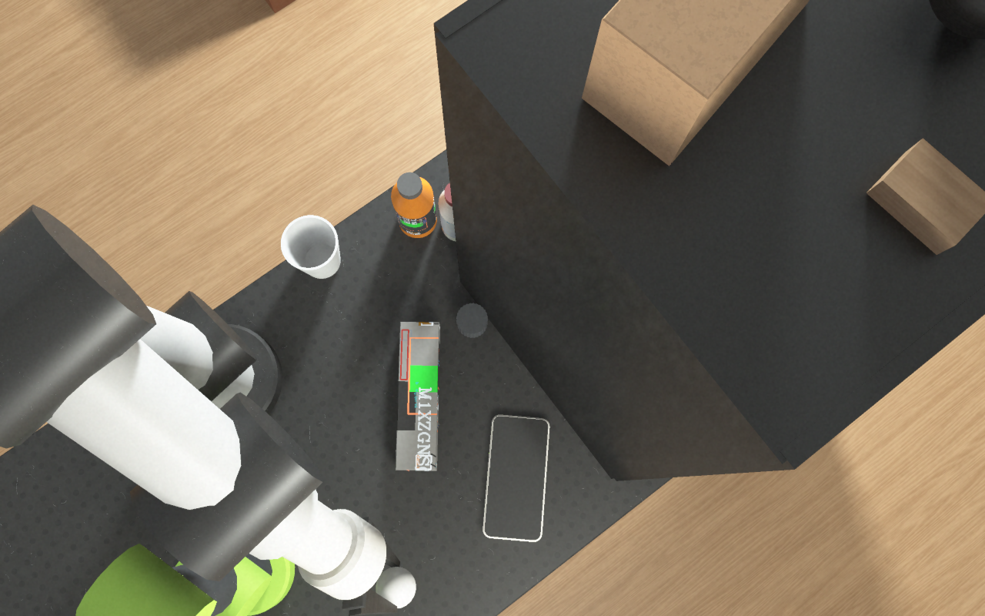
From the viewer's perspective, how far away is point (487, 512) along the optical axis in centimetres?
108.2

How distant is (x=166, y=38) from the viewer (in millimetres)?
2152

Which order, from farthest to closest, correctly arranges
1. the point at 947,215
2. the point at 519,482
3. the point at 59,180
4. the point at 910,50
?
1. the point at 59,180
2. the point at 519,482
3. the point at 910,50
4. the point at 947,215

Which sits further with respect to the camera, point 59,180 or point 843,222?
point 59,180

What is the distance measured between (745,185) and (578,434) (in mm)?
641

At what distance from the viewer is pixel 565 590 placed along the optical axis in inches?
74.44

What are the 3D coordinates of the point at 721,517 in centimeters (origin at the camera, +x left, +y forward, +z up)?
(-51.3, 192.7, -47.0)

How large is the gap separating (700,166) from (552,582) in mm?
1546

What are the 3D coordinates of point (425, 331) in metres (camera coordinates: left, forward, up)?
(0.085, 1.099, -0.030)

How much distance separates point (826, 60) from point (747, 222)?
0.117m

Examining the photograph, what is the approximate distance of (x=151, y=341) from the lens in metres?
0.690

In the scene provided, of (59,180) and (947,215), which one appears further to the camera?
(59,180)

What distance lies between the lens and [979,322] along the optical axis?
6.653 ft

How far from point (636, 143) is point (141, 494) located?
0.472 metres

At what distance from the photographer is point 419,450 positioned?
106.8cm

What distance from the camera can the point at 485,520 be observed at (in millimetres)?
1080

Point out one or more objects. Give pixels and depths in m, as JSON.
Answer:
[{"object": "ball", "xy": [396, 586], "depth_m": 0.904}, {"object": "cup", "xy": [312, 246], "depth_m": 1.153}]

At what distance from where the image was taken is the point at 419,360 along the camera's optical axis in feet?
3.579
